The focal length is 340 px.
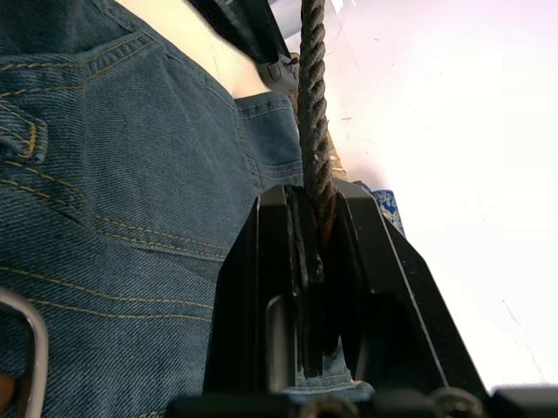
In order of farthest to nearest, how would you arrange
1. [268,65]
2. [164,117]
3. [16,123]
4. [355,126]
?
[355,126] → [268,65] → [164,117] → [16,123]

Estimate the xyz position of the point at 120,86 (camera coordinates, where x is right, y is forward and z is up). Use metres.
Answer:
(-0.080, 0.172, 0.060)

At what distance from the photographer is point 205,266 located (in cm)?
17.8

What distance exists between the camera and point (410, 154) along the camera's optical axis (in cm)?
63.3

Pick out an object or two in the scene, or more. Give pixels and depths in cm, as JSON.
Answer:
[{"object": "buckle", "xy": [23, 344], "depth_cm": 8.6}]

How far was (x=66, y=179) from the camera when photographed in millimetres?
117

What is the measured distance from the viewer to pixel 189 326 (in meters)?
0.147

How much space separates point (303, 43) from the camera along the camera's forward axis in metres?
0.081

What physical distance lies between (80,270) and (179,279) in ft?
0.156

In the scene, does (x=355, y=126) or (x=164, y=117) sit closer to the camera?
(x=164, y=117)

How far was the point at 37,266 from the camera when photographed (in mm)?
100

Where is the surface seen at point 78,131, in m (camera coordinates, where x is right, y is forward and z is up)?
(-0.077, 0.131, 0.028)

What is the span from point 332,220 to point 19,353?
0.085 meters

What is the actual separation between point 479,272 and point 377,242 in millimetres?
577

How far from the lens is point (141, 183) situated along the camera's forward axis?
0.519ft

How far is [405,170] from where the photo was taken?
0.630 m

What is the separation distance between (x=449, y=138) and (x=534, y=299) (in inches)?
11.62

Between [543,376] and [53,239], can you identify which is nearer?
[53,239]
